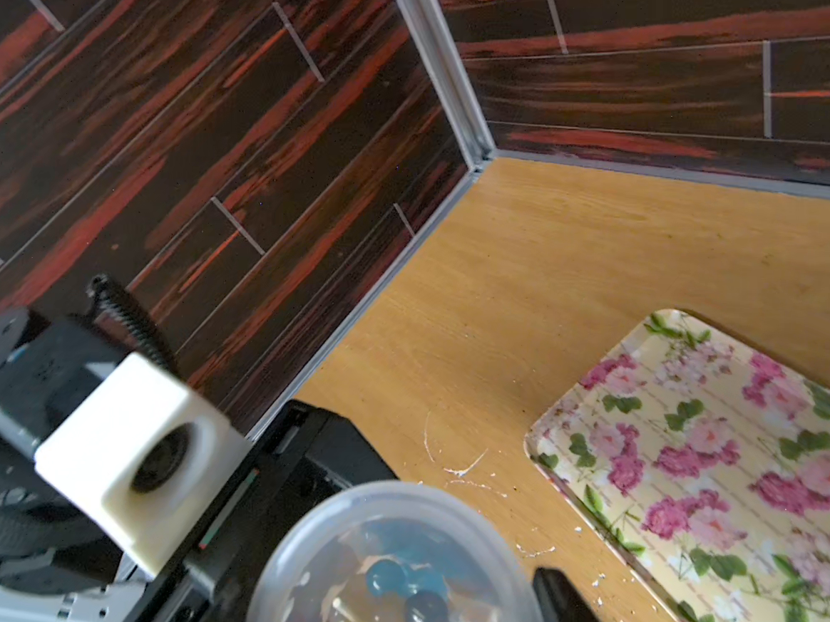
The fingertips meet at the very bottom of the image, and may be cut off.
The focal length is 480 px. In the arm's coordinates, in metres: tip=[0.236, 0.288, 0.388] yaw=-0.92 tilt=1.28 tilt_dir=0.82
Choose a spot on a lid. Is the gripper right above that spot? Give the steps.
Lid: at (394, 497)
Where the gripper would land: below the picture
Offset right in the picture ≈ 0.008 m
Offset up in the picture ≈ 0.014 m
Picture right, in the arm's axes = (cos(yaw), sin(yaw)) = (cos(-0.92), sin(-0.92)) = (0.606, -0.796)
Picture up, in the arm's axes = (-sin(yaw), cos(yaw)) = (0.796, 0.606)
Move = offset right × picture right + offset up × picture up = 0.008 × (0.606, -0.796) + 0.014 × (0.796, 0.606) = (0.016, 0.002) m
Goal = tip + move = (0.236, 0.288) + (0.016, 0.002) = (0.252, 0.290) m
Distance to move = √(0.016² + 0.002²) = 0.016 m
Lined up (within 0.02 m)? 0.016 < 0.02, so yes
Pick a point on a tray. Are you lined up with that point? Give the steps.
Tray: at (801, 497)
Where the gripper would land: below the picture
Offset right in the picture ≈ 0.160 m
Offset up in the picture ≈ 0.143 m
Picture right, in the arm's axes = (cos(yaw), sin(yaw)) = (cos(-0.92), sin(-0.92)) = (0.606, -0.796)
Picture up, in the arm's axes = (-sin(yaw), cos(yaw)) = (0.796, 0.606)
Move = offset right × picture right + offset up × picture up = 0.160 × (0.606, -0.796) + 0.143 × (0.796, 0.606) = (0.211, -0.041) m
Goal = tip + move = (0.236, 0.288) + (0.211, -0.041) = (0.447, 0.247) m
Distance to move = √(0.211² + (-0.041)²) = 0.215 m
Lined up (within 0.02 m)? 0.215 ≥ 0.02, so no
